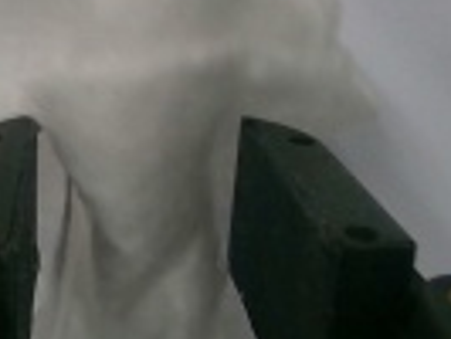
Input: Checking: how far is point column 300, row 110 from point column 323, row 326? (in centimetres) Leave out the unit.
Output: 6
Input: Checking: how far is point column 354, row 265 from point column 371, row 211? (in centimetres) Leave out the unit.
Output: 1
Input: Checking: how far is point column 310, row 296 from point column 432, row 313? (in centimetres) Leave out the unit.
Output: 1
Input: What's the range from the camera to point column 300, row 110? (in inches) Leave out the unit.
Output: 5
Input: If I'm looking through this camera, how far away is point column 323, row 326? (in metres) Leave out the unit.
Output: 0.07
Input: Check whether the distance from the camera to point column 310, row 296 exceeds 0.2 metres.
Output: no
